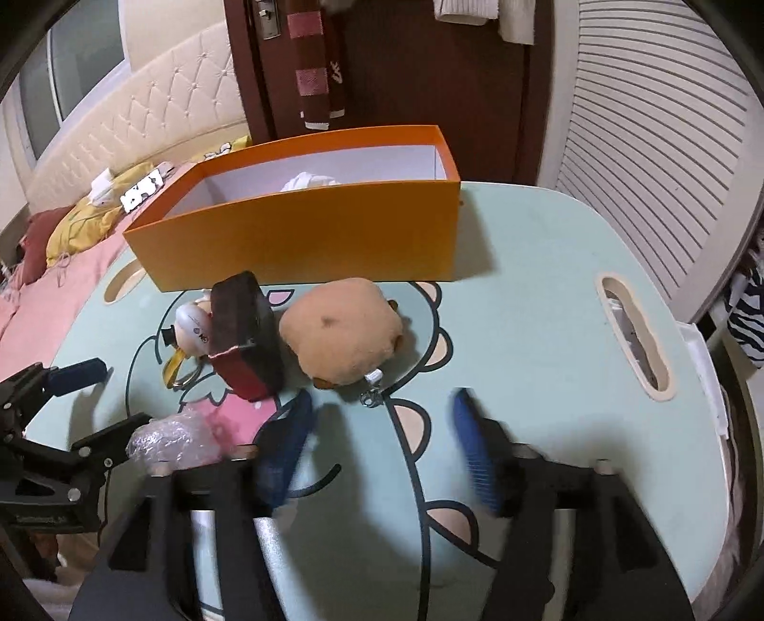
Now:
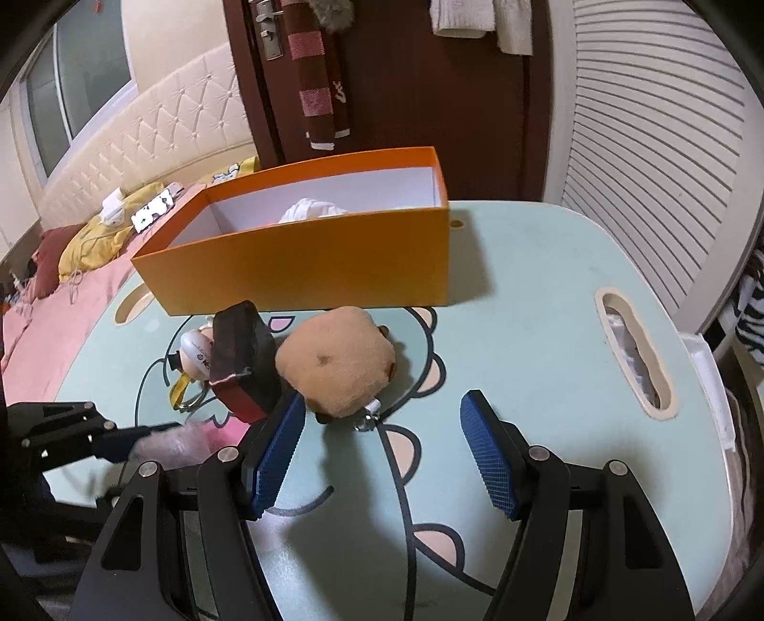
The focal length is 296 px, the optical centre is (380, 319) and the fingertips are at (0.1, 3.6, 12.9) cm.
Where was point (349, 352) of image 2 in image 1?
[356, 322]
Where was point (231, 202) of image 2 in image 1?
[226, 176]
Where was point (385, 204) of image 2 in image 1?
[389, 177]
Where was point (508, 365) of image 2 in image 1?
[513, 342]
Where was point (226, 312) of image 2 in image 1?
[225, 282]
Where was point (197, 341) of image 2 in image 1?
[194, 314]
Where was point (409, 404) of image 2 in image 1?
[417, 378]
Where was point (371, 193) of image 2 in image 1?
[373, 168]
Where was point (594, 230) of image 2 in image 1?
[595, 218]
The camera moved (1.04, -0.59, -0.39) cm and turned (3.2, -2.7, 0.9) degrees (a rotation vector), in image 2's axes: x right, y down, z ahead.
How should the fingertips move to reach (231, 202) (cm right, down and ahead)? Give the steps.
Same point in image 1: (226, 176)
Lens distortion: too large to triangulate
Estimated depth ≈ 26.2 cm
Right of the camera ≈ -15.6 cm
Down from the camera ≈ -12.2 cm
From the fingertips = (right, down, depth) - fingertips = (-15.6, -12.2, 26.2) - (0.1, 3.6, 12.9) = (-15.7, -15.8, 13.3) cm
Between the fingers? no
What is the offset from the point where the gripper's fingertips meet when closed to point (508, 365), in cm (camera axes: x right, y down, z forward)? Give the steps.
Same point in image 1: (513, 342)
Lens distortion: too large to triangulate
Estimated depth ≈ 14.7 cm
Right of the camera ≈ 6.8 cm
Down from the camera ≈ 2.4 cm
From the fingertips = (right, down, depth) - fingertips = (6.8, 2.4, 14.7) - (0.1, 3.6, 12.9) = (6.7, -1.2, 1.8) cm
Between the fingers? no
